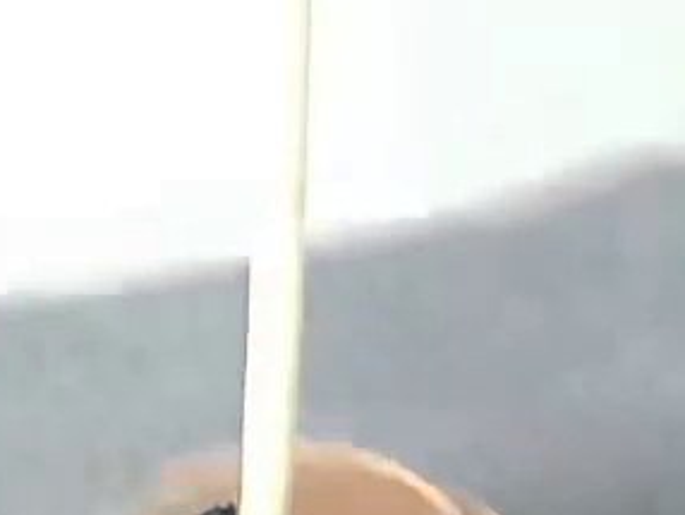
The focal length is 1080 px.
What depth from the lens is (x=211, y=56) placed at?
0.443m

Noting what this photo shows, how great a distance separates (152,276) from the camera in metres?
0.529

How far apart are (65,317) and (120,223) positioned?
0.211ft

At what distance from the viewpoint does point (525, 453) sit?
0.411 meters

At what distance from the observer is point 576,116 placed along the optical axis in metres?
0.490

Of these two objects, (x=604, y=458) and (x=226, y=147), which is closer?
(x=604, y=458)

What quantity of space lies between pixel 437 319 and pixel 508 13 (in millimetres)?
129

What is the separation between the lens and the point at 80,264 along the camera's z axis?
516 millimetres

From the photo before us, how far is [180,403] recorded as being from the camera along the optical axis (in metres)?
0.476

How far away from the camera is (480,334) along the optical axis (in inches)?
18.08

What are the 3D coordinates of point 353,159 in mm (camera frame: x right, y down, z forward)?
(5, -44, 491)

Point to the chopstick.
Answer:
[274, 348]

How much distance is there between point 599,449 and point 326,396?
0.381 feet

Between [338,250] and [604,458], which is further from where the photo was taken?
[338,250]

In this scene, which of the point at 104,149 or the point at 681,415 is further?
the point at 104,149

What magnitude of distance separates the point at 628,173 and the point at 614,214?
0.088 feet

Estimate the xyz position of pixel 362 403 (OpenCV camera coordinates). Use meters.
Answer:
(0.009, 0.061, 0.447)

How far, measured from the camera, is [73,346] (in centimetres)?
51.7
